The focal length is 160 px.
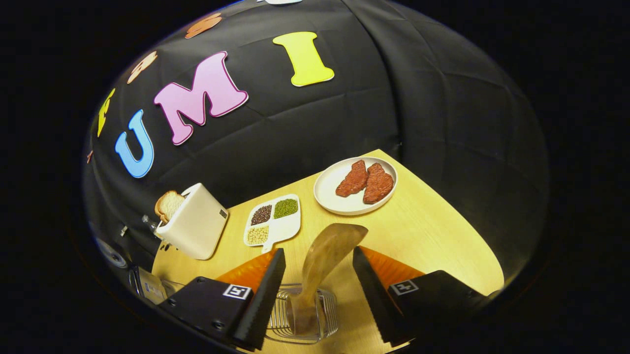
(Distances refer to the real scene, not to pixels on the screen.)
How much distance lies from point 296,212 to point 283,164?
11.77 inches

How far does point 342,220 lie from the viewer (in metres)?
0.311

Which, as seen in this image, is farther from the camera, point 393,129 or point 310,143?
point 393,129

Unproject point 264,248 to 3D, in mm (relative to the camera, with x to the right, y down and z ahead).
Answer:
(-110, 163, 297)

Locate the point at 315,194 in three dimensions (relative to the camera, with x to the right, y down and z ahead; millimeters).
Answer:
(-2, 36, 368)

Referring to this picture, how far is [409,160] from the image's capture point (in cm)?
72.1

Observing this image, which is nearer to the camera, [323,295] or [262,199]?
[323,295]

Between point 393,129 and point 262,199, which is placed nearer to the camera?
point 262,199

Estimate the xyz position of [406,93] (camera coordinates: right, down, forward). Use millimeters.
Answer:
(403, -445, 514)

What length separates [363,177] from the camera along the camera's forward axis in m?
0.364

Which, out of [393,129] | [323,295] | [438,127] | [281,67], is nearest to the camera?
[323,295]

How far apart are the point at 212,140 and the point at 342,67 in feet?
1.973

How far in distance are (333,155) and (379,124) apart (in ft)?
0.887

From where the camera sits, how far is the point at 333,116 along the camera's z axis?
0.563 m

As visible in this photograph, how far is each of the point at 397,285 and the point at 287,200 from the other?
1.233ft

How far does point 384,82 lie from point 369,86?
0.093 m

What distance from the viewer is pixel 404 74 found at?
0.456m

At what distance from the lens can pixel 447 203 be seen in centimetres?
22.8

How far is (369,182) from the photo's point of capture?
338 millimetres

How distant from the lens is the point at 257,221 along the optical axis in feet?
1.270

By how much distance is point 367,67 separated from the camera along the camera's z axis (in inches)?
19.04

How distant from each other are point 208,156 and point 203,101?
248 millimetres

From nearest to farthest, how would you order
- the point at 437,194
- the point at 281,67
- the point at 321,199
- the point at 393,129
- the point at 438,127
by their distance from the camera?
the point at 437,194
the point at 321,199
the point at 281,67
the point at 438,127
the point at 393,129
